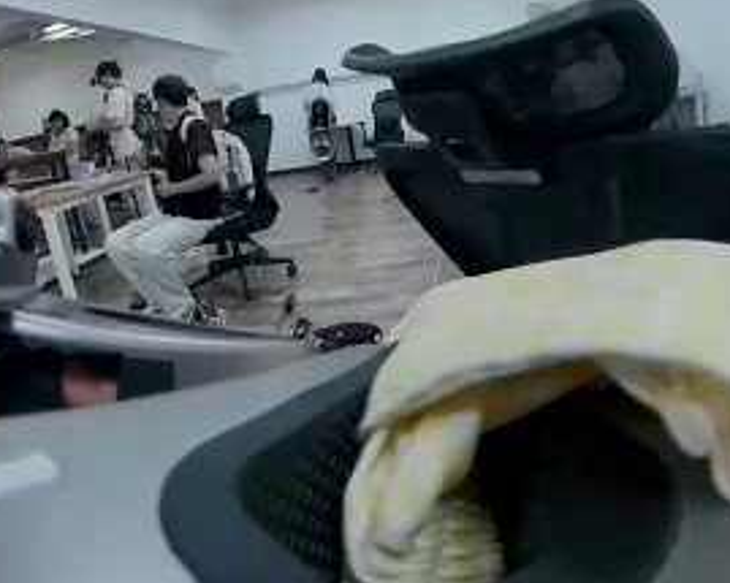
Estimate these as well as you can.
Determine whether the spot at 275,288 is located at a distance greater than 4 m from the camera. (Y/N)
N
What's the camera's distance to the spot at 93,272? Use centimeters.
308.3
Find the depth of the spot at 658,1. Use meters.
2.733
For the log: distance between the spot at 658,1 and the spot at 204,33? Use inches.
220.2
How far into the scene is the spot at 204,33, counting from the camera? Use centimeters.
459.2
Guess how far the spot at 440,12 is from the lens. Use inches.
164.8
